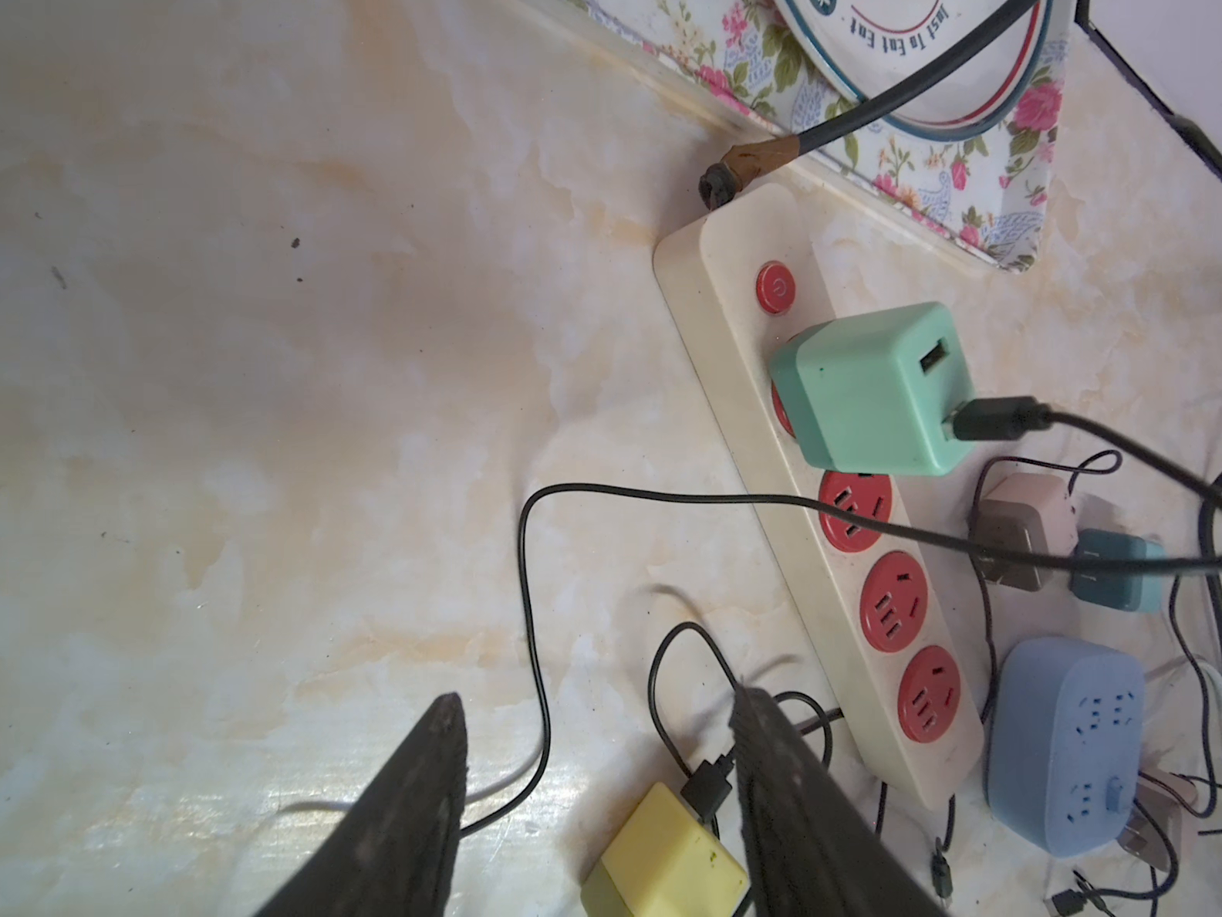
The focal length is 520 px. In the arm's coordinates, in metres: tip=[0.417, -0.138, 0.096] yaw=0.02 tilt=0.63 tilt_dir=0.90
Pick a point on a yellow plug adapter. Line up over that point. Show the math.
Yellow plug adapter: at (667, 870)
Where the gripper would land: (488, 605)
Offset right in the image ≈ 0.053 m
Offset up in the image ≈ -0.083 m
Image right, in the arm's axes = (cos(yaw), sin(yaw)) = (cos(0.02), sin(0.02)) = (1.000, 0.020)
Image up, in the arm's axes = (-sin(yaw), cos(yaw)) = (-0.020, 1.000)
Move = offset right × image right + offset up × image up = 0.053 × (1.000, 0.020) + (-0.083) × (-0.020, 1.000) = (0.055, -0.082) m
New position = tip + move = (0.417, -0.138) + (0.055, -0.082) = (0.472, -0.220) m
Length of the move = √(0.055² + (-0.082)²) = 0.099 m
Lined up before the move (within 0.02 m)? 0.099 ≥ 0.02, so no
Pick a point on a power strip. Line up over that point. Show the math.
Power strip: at (739, 278)
Where the gripper would land: (488, 605)
Offset right in the image ≈ 0.077 m
Offset up in the image ≈ 0.100 m
Image right, in the arm's axes = (cos(yaw), sin(yaw)) = (cos(0.02), sin(0.02)) = (1.000, 0.020)
Image up, in the arm's axes = (-sin(yaw), cos(yaw)) = (-0.020, 1.000)
Move = offset right × image right + offset up × image up = 0.077 × (1.000, 0.020) + 0.100 × (-0.020, 1.000) = (0.075, 0.102) m
New position = tip + move = (0.417, -0.138) + (0.075, 0.102) = (0.492, -0.036) m
Length of the move = √(0.075² + 0.102²) = 0.127 m
Lined up before the move (within 0.02 m)? 0.127 ≥ 0.02, so no
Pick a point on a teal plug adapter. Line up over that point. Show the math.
Teal plug adapter: at (873, 381)
Where the gripper would land: (488, 605)
Offset right in the image ≈ 0.090 m
Offset up in the image ≈ 0.064 m
Image right, in the arm's axes = (cos(yaw), sin(yaw)) = (cos(0.02), sin(0.02)) = (1.000, 0.020)
Image up, in the arm's axes = (-sin(yaw), cos(yaw)) = (-0.020, 1.000)
Move = offset right × image right + offset up × image up = 0.090 × (1.000, 0.020) + 0.064 × (-0.020, 1.000) = (0.089, 0.066) m
New position = tip + move = (0.417, -0.138) + (0.089, 0.066) = (0.506, -0.072) m
Length of the move = √(0.089² + 0.066²) = 0.111 m
Lined up before the move (within 0.02 m)? 0.111 ≥ 0.02, so no
